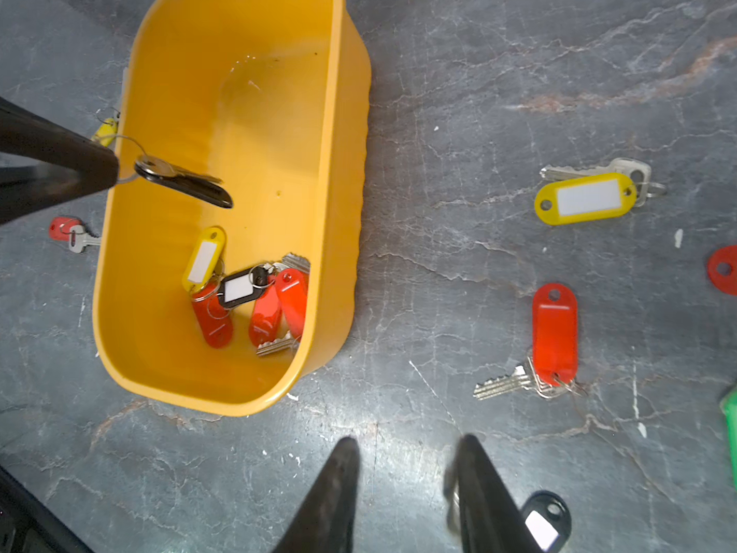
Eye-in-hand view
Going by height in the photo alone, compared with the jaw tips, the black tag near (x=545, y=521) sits lower.
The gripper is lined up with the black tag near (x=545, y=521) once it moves 3 inches to the right and 4 inches down.
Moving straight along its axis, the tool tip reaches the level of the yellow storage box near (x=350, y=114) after 6 inches.
